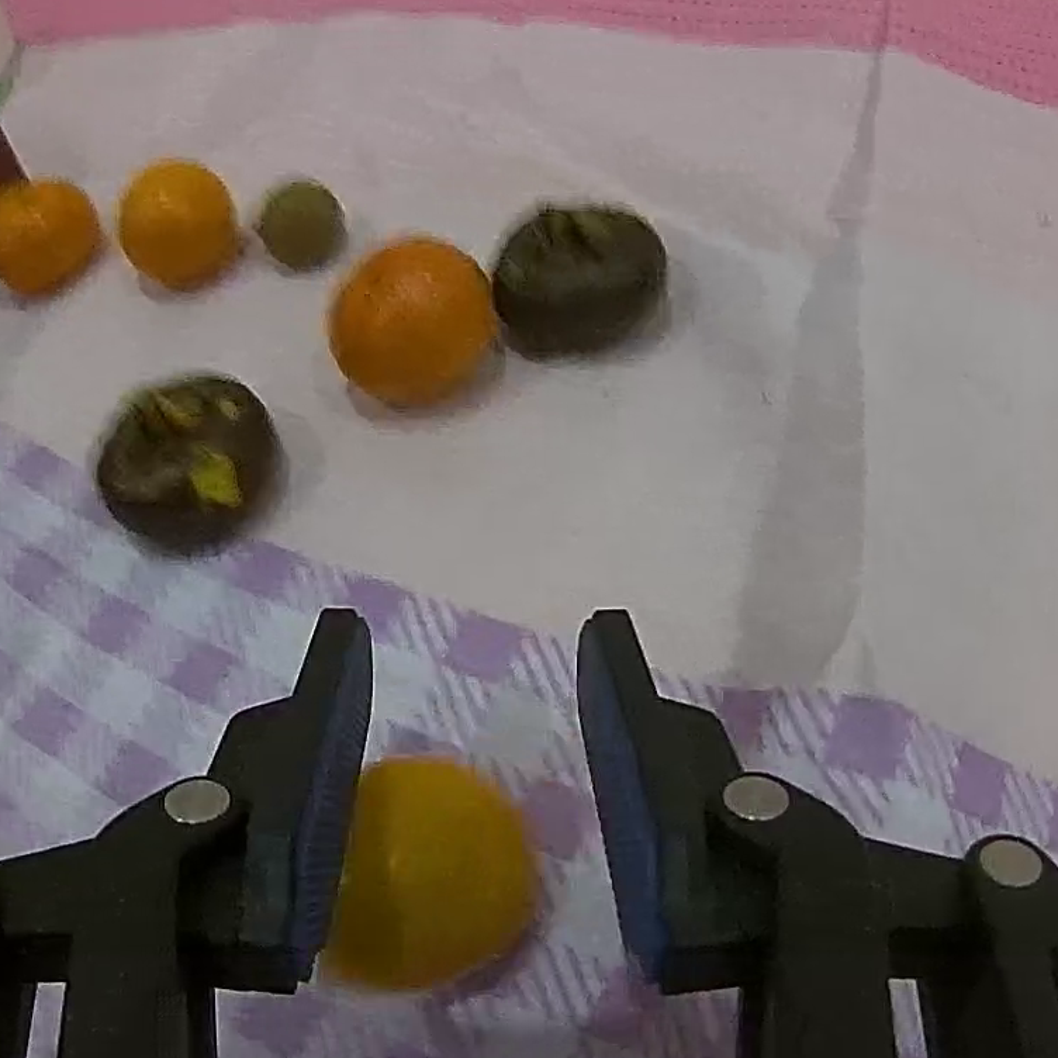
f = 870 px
(1) If detections are sorted by top-left-origin y in ascending order, which comes first, the orange seen at <428, 874> or the longan?
Solution: the longan
(2) If the photo were flipped upside down, which of the longan or the orange seen at <428, 874> would end up nearer the bottom edge?
Solution: the longan
